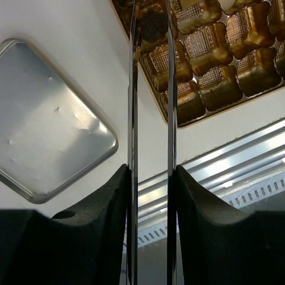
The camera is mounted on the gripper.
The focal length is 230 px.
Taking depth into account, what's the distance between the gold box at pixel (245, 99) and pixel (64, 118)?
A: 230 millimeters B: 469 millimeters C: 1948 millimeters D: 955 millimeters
A
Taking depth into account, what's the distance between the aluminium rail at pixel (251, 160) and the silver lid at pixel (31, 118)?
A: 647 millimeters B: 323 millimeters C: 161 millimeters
B
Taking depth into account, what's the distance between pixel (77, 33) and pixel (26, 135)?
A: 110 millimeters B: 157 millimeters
B
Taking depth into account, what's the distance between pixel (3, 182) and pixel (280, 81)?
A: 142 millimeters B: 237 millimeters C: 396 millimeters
C
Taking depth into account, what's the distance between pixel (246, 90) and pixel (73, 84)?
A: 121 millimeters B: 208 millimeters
B
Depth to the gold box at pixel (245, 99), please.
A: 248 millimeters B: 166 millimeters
A
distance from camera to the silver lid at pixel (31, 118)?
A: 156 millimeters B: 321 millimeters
B
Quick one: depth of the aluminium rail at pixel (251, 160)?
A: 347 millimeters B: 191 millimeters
A
